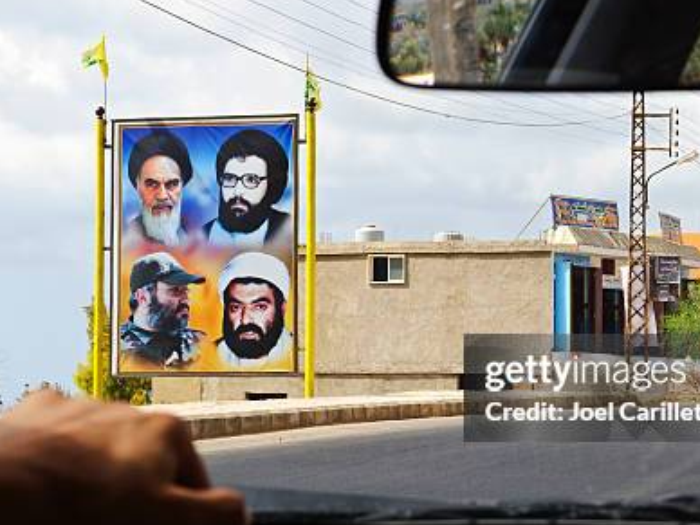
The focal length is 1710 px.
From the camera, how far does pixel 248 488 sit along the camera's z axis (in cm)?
357

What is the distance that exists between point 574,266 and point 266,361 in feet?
70.5

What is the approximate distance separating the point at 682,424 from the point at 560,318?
83.9 ft

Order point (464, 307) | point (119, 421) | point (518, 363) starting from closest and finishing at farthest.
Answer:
point (119, 421) → point (518, 363) → point (464, 307)

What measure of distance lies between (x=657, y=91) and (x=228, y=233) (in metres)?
29.8

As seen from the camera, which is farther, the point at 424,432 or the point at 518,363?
the point at 518,363

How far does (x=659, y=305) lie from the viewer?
6347 cm

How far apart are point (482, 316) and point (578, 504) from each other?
45.5 m

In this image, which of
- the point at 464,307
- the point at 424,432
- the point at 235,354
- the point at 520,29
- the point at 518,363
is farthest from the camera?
the point at 464,307

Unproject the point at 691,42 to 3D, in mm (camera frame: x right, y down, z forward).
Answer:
(549, -354, 2740)

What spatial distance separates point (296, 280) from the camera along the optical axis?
106 feet

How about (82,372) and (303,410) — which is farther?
(82,372)

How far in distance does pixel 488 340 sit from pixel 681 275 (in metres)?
18.1

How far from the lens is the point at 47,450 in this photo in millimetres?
1655

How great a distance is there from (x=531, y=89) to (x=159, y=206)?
98.9ft

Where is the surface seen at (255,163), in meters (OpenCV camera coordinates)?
(-1.77, -1.86, 32.00)

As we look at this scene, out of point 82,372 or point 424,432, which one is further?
point 82,372

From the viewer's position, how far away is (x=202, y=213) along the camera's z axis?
32933mm

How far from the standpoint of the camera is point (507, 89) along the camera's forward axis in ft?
9.66

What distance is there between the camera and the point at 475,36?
9.25 feet

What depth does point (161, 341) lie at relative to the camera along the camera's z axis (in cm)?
3300

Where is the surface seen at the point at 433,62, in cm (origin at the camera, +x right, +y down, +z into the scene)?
(14, -34, 291)

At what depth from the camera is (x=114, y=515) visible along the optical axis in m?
1.66
